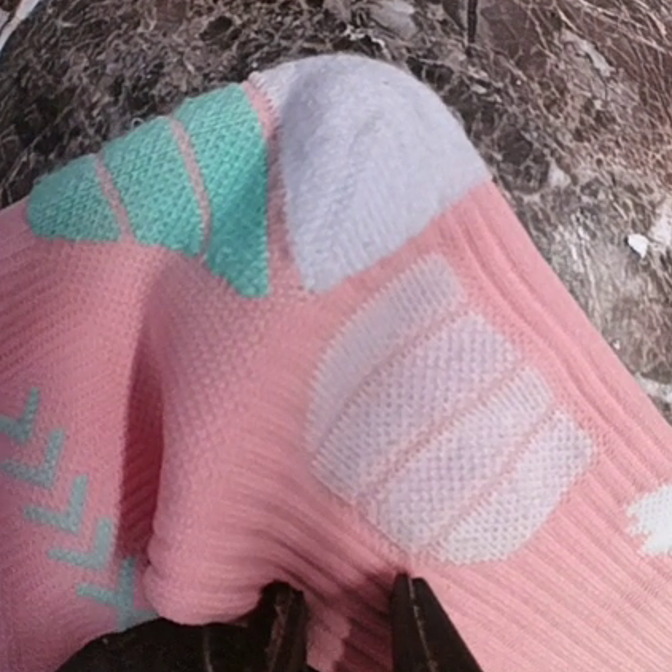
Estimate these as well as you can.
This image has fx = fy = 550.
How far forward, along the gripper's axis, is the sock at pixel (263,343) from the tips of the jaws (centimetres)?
0.8 centimetres

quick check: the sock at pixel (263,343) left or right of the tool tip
left

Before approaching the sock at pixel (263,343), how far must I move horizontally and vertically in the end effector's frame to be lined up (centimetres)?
1.3 centimetres left, 5.1 centimetres up

